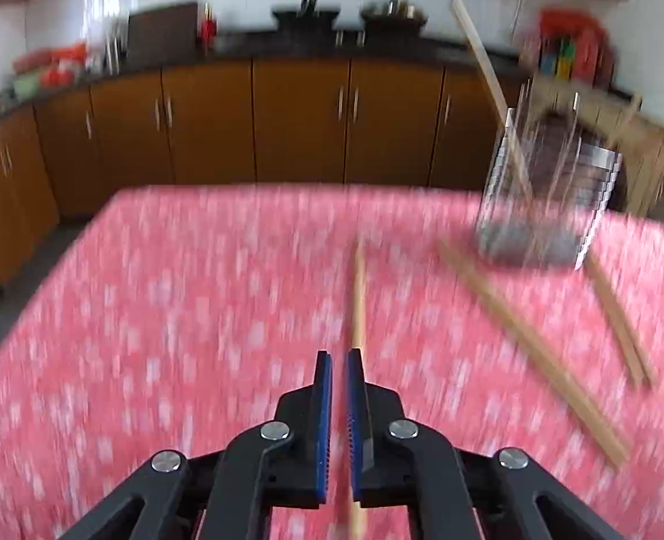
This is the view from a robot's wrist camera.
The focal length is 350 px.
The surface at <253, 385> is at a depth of 0.203 m.
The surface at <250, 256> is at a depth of 0.306 m.
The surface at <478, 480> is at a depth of 0.065 m.
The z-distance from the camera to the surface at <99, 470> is 0.143 m.
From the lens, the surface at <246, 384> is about 0.204 m away.
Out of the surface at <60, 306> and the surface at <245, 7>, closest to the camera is the surface at <60, 306>.
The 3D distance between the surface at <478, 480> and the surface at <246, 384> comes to 0.165 m.
